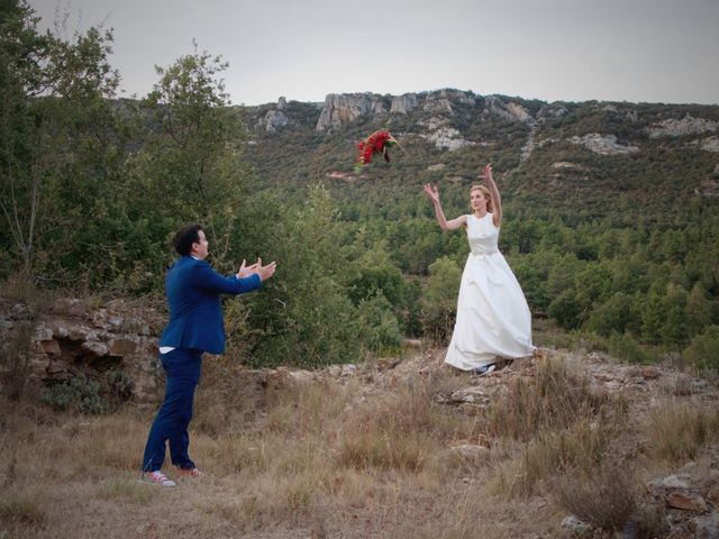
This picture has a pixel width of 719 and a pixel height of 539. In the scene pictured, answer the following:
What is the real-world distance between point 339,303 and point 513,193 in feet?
154

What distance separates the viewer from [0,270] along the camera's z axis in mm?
9164

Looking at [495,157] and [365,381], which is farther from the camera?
[495,157]

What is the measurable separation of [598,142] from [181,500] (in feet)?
233

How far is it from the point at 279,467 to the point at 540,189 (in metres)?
60.0

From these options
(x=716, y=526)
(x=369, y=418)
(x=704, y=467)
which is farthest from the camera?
(x=369, y=418)

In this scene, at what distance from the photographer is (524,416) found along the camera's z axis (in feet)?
19.0

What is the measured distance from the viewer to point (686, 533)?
3109 mm

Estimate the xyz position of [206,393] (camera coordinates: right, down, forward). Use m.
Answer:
(-1.64, 1.33, 6.43)

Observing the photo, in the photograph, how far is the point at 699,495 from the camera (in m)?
3.34

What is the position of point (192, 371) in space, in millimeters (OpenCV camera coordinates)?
(-1285, 783, 4621)

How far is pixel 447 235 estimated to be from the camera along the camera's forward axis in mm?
62125

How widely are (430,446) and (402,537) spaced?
1890mm

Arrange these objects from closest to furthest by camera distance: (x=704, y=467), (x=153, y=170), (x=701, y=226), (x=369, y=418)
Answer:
1. (x=704, y=467)
2. (x=369, y=418)
3. (x=153, y=170)
4. (x=701, y=226)

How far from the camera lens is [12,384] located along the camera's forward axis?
6023 mm

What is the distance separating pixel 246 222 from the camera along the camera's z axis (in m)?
13.7

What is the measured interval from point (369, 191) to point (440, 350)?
49011 millimetres

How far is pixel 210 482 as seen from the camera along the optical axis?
4.59 meters

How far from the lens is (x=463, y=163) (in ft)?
164

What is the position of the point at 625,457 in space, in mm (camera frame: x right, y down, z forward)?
(2043, 1447, 4613)

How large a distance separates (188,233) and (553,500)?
3218mm

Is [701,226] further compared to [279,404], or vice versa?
[701,226]

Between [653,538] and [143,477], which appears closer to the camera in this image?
[653,538]
